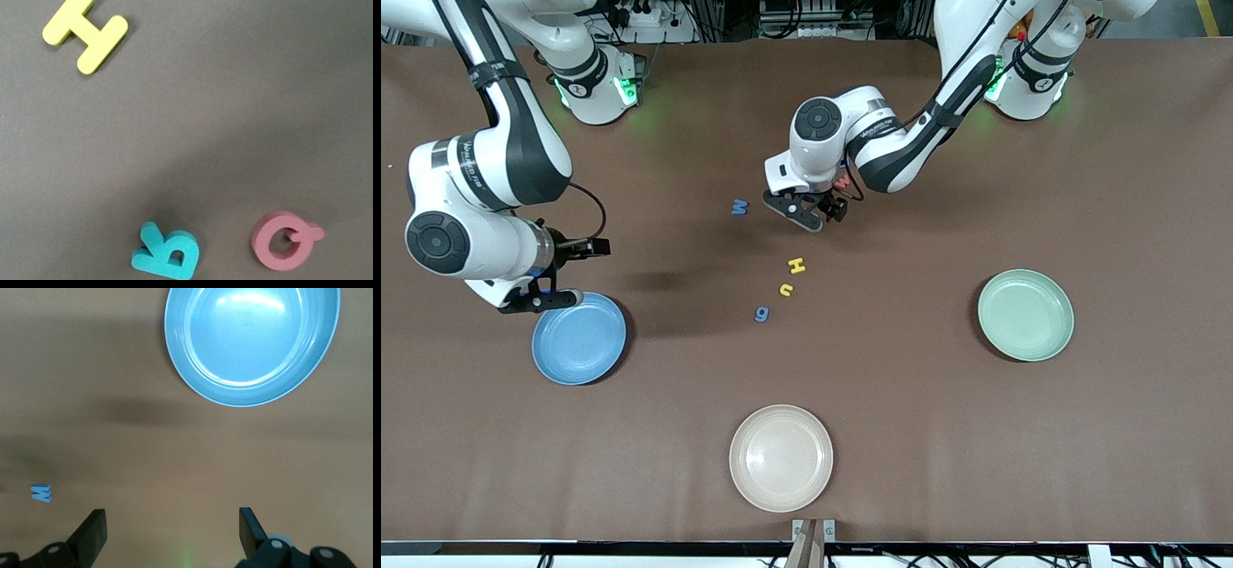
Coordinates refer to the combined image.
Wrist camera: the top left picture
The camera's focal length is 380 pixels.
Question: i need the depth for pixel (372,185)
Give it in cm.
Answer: Around 21.6 cm.

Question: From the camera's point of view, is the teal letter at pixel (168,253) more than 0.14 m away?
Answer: Yep.

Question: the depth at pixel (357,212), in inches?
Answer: Around 8.5 in.

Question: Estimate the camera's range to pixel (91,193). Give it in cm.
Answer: Around 19.6 cm.

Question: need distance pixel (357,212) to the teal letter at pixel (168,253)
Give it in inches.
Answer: Around 4.3 in.

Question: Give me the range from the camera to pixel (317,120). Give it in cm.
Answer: Around 20.6 cm.

